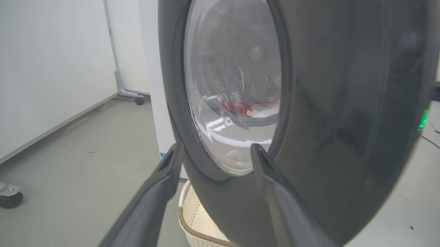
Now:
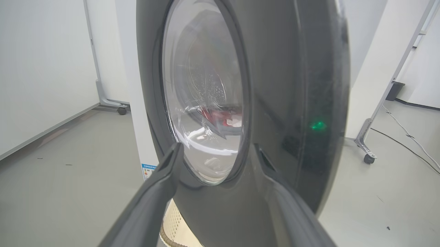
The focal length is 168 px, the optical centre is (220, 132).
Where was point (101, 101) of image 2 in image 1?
[119, 91]
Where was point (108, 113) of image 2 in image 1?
[126, 103]
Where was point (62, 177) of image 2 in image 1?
[84, 164]
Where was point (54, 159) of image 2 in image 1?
[77, 147]
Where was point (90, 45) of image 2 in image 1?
[108, 35]
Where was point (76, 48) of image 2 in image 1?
[94, 38]
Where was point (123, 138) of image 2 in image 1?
[141, 127]
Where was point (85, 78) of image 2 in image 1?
[104, 68]
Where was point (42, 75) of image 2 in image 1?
[63, 66]
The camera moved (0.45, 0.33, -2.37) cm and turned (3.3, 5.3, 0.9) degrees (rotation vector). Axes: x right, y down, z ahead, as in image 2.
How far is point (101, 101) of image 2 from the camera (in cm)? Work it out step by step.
Same point in image 1: (119, 91)
Lens distortion: small
Without the rotation = (119, 91) rotated by (-3.3, -5.3, -0.9) degrees = (97, 101)
Parallax in x = 97 - 101 = -4 px, too small to triangulate
Depth by eye ≈ 115.1 cm
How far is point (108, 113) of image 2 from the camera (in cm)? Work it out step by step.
Same point in image 1: (126, 103)
Lens distortion: small
Without the rotation = (126, 103) rotated by (-3.3, -5.3, -0.9) degrees = (105, 113)
Parallax in x = 105 - 108 = -3 px, too small to triangulate
Depth by eye ≈ 118.8 cm
